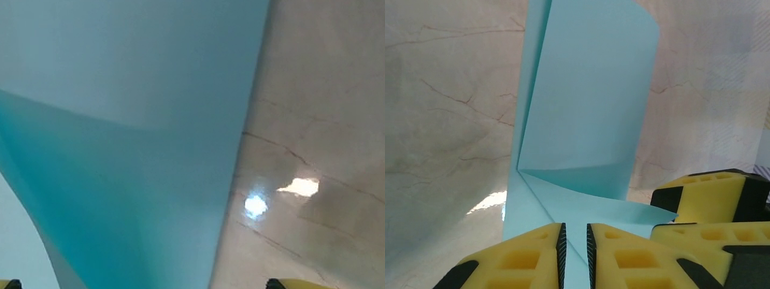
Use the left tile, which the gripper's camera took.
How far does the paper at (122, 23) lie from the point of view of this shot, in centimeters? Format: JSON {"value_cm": 10.3}
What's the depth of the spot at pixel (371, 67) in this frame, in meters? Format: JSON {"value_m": 0.086}
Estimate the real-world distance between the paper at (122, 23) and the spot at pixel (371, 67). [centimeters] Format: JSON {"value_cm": 5.7}
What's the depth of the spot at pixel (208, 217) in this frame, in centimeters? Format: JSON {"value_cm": 11.4}
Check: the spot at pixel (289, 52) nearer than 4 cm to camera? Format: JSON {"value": false}
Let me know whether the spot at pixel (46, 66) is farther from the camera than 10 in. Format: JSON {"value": false}
